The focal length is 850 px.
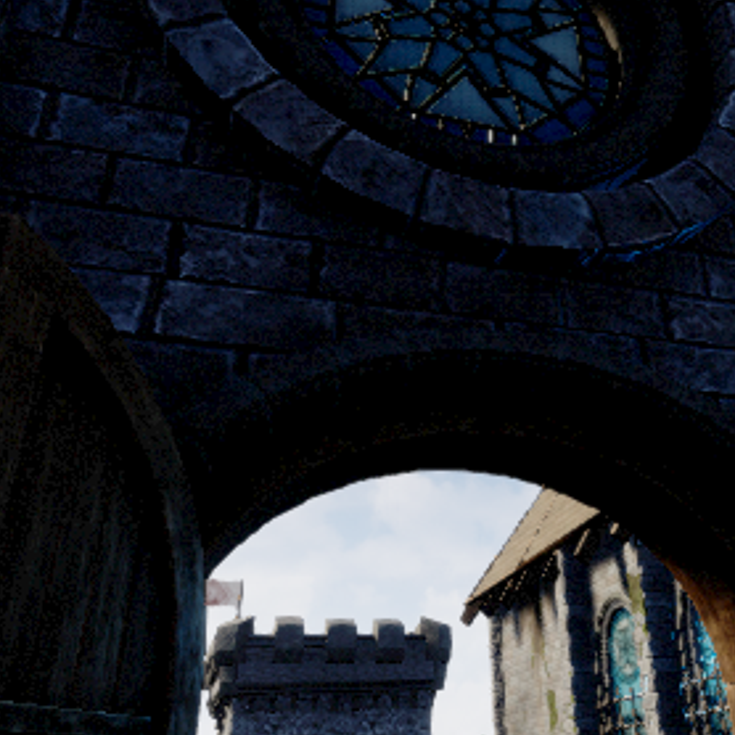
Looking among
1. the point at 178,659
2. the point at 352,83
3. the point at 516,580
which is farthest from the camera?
the point at 516,580

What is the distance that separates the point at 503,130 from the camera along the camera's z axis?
10.3ft

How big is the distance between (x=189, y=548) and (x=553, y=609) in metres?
16.8

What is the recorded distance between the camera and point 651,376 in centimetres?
236

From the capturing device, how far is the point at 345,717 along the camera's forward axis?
43.7 meters

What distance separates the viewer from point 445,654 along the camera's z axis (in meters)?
45.3

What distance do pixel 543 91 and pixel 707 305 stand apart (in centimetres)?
116

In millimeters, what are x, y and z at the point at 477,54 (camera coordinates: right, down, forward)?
(449, -1255, 3280)

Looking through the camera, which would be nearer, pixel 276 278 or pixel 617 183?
pixel 276 278

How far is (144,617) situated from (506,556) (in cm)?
1947

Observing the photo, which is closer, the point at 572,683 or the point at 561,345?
the point at 561,345

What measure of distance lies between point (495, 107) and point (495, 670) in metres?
18.9

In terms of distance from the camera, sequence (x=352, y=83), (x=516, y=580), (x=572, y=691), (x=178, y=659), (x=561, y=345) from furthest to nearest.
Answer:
1. (x=516, y=580)
2. (x=572, y=691)
3. (x=352, y=83)
4. (x=561, y=345)
5. (x=178, y=659)

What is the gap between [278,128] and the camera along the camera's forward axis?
2.48m

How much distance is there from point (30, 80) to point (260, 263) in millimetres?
826

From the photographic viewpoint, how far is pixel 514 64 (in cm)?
330

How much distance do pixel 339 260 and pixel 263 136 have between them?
0.41m

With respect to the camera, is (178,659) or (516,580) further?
(516,580)

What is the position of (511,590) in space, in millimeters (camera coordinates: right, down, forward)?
(3280, 4867, 18642)

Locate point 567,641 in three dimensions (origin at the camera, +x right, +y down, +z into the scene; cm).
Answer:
(381, 508, 1571)

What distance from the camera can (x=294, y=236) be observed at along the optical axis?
97.5 inches

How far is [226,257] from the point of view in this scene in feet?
7.89

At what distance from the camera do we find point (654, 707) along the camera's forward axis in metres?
12.5
